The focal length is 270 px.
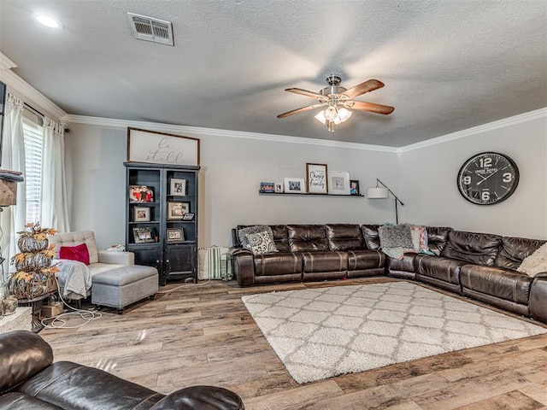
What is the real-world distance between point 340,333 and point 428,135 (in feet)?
14.0

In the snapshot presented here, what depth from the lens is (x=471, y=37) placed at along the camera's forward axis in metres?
2.20

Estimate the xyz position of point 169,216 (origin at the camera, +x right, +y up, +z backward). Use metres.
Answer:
(-1.73, -0.19, -4.51)

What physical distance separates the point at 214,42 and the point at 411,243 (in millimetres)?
4540

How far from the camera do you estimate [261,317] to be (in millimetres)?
2982

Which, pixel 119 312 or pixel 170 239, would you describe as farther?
pixel 170 239

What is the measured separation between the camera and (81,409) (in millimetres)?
969

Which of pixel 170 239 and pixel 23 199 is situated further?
pixel 170 239

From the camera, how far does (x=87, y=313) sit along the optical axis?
120 inches

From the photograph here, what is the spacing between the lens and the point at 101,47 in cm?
238

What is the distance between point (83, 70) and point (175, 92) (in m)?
0.93

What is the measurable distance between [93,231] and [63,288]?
1.46 m

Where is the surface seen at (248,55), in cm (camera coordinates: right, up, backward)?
(-23, 137, -249)

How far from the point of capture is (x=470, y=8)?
189 cm

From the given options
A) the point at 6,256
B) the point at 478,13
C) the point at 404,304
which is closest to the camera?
the point at 478,13

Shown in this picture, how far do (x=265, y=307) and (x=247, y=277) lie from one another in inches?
36.0

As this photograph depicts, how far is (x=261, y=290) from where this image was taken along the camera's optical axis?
13.1ft

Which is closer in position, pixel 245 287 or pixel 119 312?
pixel 119 312

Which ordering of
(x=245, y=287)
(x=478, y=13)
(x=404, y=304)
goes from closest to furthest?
(x=478, y=13) < (x=404, y=304) < (x=245, y=287)

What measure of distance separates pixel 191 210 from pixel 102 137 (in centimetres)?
182

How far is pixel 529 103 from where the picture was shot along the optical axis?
358 cm

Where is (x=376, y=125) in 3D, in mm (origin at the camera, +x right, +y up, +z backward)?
(1745, 1340, -4578)

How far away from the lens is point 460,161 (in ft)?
16.1
